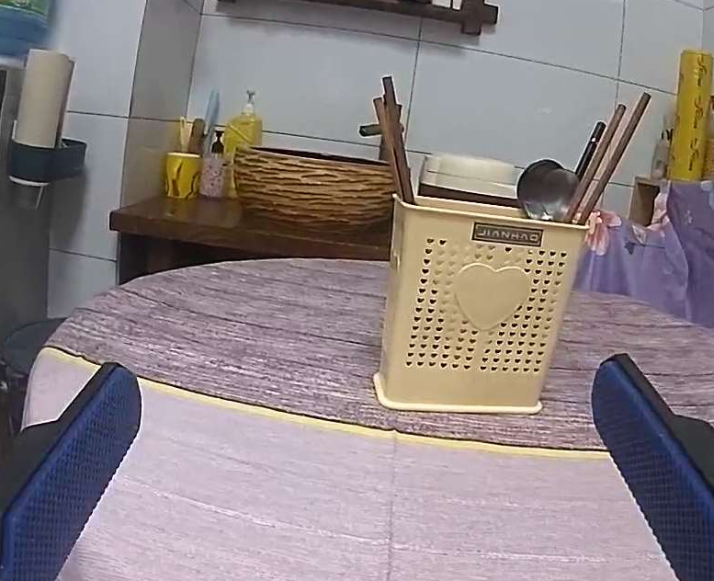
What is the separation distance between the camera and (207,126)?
53.82 inches

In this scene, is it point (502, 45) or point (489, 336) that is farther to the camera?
point (502, 45)

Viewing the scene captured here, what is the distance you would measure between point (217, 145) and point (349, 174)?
0.441 m

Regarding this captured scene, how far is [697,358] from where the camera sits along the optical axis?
567 millimetres

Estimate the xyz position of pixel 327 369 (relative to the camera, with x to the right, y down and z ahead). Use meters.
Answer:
(-0.025, 0.067, 0.475)

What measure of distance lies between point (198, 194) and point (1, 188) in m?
0.547

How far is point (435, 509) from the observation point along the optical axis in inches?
11.91

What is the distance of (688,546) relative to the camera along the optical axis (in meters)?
0.071

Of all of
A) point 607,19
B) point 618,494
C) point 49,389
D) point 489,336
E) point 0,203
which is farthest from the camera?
point 607,19

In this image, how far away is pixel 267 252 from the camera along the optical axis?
103.6cm

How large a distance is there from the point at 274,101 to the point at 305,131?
0.381 feet

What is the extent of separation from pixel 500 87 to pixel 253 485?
53.47 inches

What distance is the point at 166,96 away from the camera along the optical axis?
1.227m

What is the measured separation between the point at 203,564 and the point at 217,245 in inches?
33.48

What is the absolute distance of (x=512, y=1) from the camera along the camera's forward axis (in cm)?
134.6

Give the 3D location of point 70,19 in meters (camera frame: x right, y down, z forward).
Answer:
(-0.606, -0.539, 0.965)

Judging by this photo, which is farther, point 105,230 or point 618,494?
point 105,230

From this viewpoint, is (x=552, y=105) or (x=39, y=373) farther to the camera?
(x=552, y=105)

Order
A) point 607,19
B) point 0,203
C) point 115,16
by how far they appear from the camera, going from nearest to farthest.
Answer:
point 0,203, point 115,16, point 607,19

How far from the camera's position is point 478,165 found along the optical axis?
991 millimetres

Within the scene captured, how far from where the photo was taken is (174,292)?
59.1 cm

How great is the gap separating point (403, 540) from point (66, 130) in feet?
3.538

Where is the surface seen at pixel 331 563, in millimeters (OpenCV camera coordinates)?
(-13, 133, 250)
